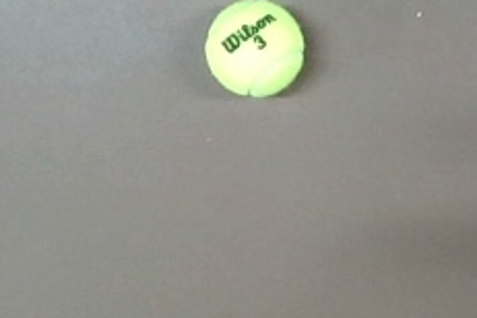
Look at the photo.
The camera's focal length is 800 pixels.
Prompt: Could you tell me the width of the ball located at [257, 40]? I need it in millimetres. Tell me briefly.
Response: The ball located at [257, 40] is roughly 68 mm across.

